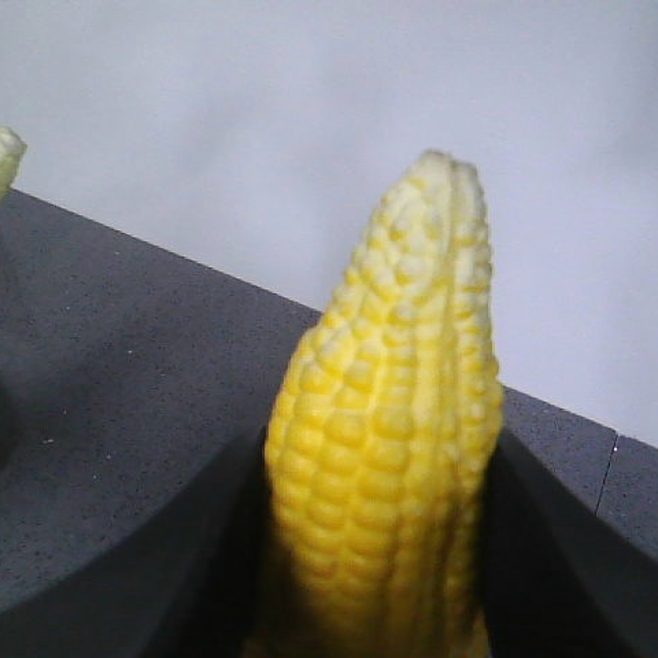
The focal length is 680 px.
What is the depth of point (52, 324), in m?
0.697
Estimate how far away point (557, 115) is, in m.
0.520
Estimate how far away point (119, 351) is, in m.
0.675
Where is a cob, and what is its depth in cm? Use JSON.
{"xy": [384, 425], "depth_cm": 9.1}
